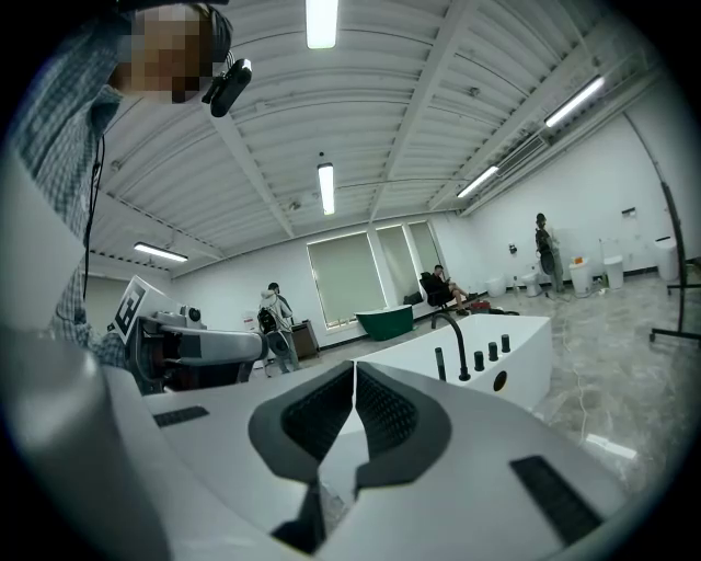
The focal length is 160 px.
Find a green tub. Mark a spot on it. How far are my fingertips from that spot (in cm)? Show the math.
Where the fingertips would meet: pixel (345, 358), depth ≈ 10.7 cm
Green tub: pixel (383, 323), depth ≈ 321.8 cm
Ahead = object depth - fingertip depth = 321.8 - 10.7 = 311.1 cm
Right of the fingertips ≈ 57.5 cm
Down from the fingertips ≈ 81.6 cm
Straight-line distance = √(ahead² + right² + down²) = √(311.1² + 57.5² + 81.6²) = 326.7 cm
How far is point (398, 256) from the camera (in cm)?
417.8
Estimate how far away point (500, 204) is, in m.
3.187
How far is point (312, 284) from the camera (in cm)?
377.0
